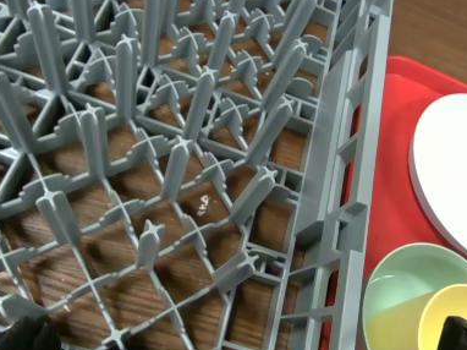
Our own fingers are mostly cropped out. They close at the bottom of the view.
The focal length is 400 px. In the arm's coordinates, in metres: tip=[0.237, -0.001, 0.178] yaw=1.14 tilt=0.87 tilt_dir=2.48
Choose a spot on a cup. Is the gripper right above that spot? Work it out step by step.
Cup: at (404, 329)
Spot straight below the gripper: (172, 348)
Error right in the image: about 0.131 m
Error up in the image: about 0.010 m
Image right, in the arm's axes = (cos(yaw), sin(yaw)) = (cos(1.14), sin(1.14)) = (0.418, 0.909)
Image up, in the arm's axes = (-sin(yaw), cos(yaw)) = (-0.909, 0.418)
Move = error right * image right + error up * image up = 0.131 * (0.418, 0.909) + 0.010 * (-0.909, 0.418) = (0.046, 0.123) m
Target = tip + move = (0.237, -0.001) + (0.046, 0.123) = (0.283, 0.122) m
Distance to move = sqrt(0.046^2 + 0.123^2) = 0.131 m
Lined up (within 0.02 m)? 0.131 >= 0.02, so no
